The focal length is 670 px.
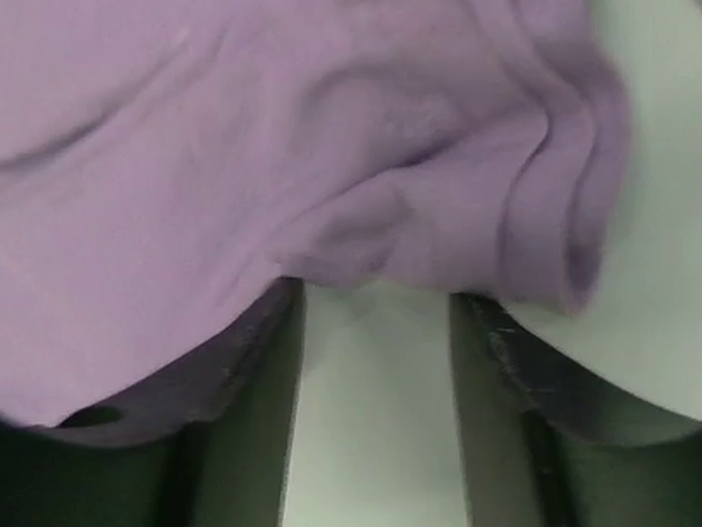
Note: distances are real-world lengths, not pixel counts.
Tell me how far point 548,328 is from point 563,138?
0.142 feet

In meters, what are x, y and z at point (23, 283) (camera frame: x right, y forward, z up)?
(-0.111, 0.230, -0.006)

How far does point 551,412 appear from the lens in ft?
0.246

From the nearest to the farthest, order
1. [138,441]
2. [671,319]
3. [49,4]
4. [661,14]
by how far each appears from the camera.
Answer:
[138,441]
[661,14]
[671,319]
[49,4]

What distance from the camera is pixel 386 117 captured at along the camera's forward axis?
135mm

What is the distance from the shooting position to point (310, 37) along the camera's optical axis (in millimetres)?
134

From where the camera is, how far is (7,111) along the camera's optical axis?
0.595 ft

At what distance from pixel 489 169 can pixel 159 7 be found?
8.4cm

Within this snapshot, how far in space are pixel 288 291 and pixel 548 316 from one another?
0.056 metres

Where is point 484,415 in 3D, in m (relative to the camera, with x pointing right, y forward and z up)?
(0.019, 0.098, -0.022)

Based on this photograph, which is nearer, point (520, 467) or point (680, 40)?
point (520, 467)

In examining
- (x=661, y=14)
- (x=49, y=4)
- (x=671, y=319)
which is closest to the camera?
(x=661, y=14)

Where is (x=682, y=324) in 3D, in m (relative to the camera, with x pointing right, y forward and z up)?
(0.065, 0.129, -0.012)

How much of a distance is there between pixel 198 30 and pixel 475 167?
70 millimetres

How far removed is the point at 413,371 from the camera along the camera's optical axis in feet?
0.538

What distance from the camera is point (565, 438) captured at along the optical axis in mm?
63

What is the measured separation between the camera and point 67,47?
0.165m

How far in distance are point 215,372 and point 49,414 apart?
0.195 m

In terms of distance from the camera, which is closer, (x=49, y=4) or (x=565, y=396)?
(x=565, y=396)

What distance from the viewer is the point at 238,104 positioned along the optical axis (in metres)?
0.151

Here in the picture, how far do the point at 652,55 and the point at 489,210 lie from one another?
0.131 ft

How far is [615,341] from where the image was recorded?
137mm

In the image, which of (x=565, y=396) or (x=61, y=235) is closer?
(x=565, y=396)
